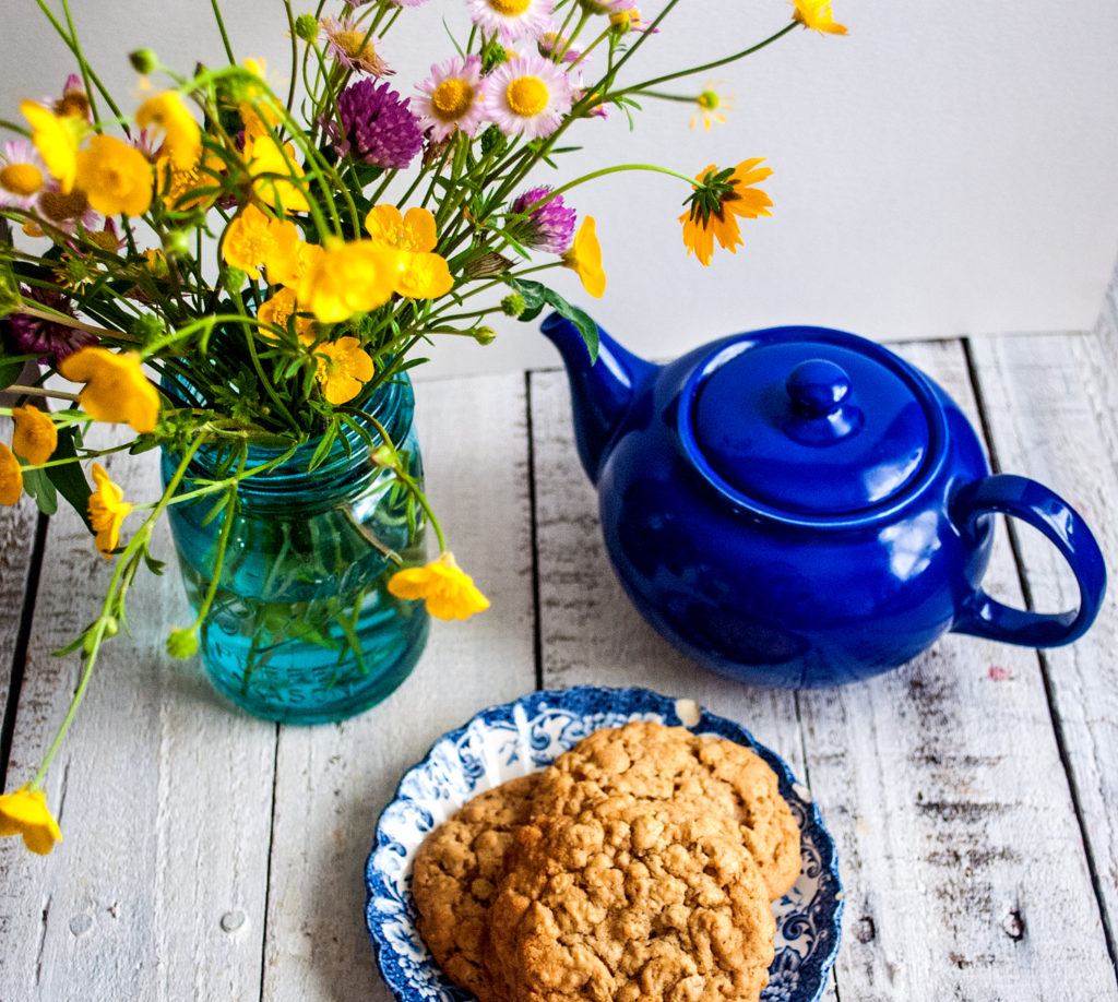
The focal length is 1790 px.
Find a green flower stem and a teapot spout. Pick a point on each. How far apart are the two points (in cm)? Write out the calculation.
Green flower stem: pixel (115, 604), depth ≈ 50.4 cm
Teapot spout: pixel (596, 388), depth ≈ 70.2 cm
Difference in the image plane ≈ 15.8 cm
Depth difference = 70.2 - 50.4 = 19.8 cm
Distance = √(difference in the image plane² + depth difference²) = √(15.8² + 19.8²) = 25.3 cm
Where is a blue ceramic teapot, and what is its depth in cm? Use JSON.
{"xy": [806, 507], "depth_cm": 64.6}
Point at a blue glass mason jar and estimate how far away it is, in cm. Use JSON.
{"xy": [307, 572], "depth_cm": 63.9}
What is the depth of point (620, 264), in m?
0.802
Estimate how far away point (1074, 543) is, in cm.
64.9
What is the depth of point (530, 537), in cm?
78.5
